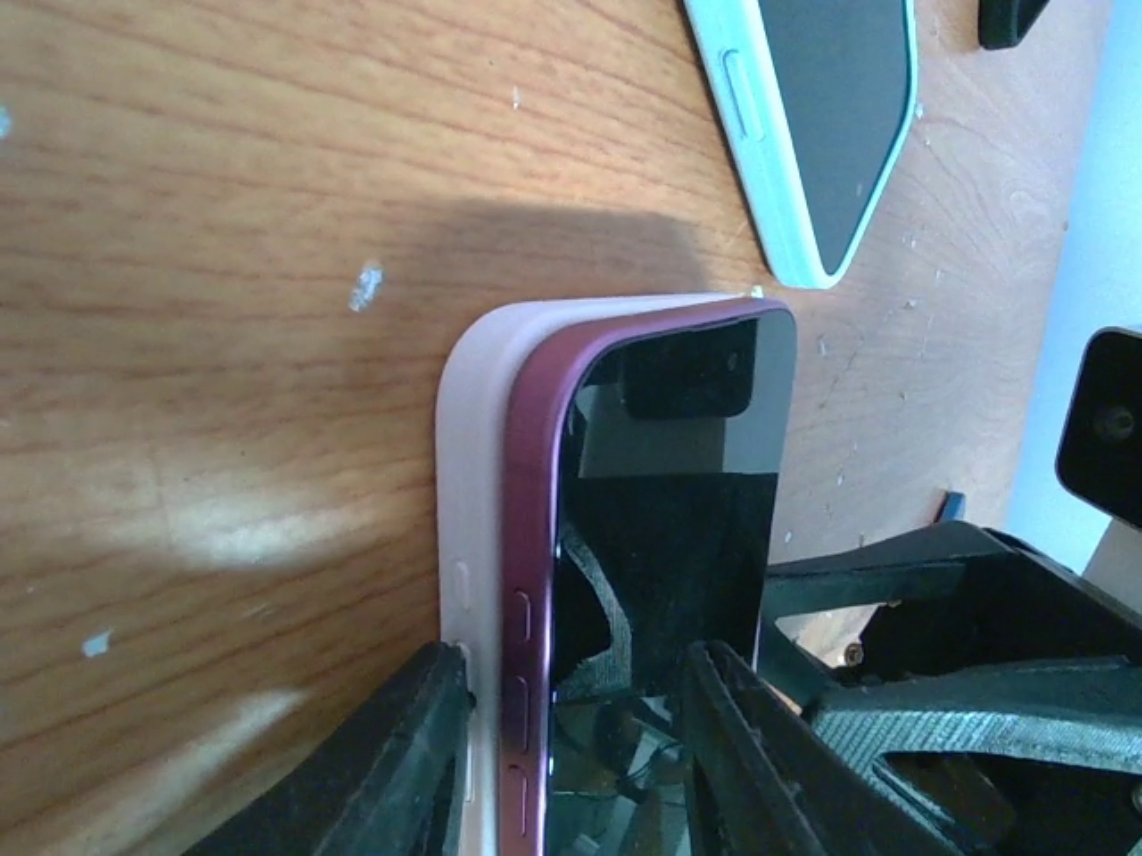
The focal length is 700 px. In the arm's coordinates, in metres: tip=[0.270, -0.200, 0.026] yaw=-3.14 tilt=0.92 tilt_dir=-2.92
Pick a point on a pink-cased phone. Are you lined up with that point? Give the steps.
Pink-cased phone: at (548, 375)
Spot straight below the gripper: (575, 685)
Gap right in the image: about -0.006 m
Gap up in the image: about 0.044 m
Image right, in the arm's axes = (cos(yaw), sin(yaw)) = (cos(-3.14), sin(-3.14)) = (-1.000, -0.002)
Image up, in the arm's axes = (-sin(yaw), cos(yaw)) = (0.002, -1.000)
Move = gap right * image right + gap up * image up = -0.006 * (-1.000, -0.002) + 0.044 * (0.002, -1.000) = (0.006, -0.044) m
Goal = tip + move = (0.270, -0.200) + (0.006, -0.044) = (0.276, -0.244) m
Length of the move = sqrt(0.006^2 + (-0.044)^2) = 0.044 m
Lined up (within 0.02 m)? 0.044 >= 0.02, so no
